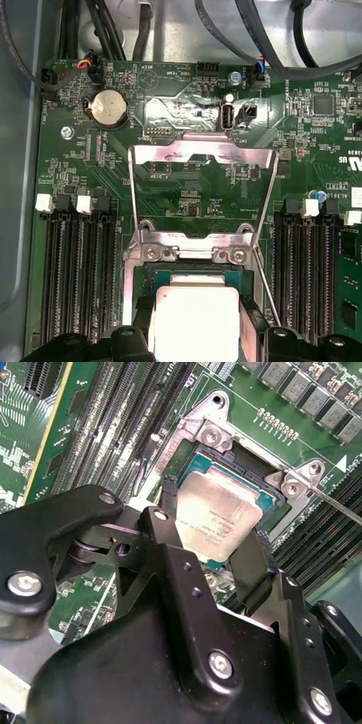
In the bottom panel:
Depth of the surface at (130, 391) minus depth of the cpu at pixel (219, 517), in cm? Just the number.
-2
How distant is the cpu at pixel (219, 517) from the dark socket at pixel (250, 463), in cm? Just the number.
3
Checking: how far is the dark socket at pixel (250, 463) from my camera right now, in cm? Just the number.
14
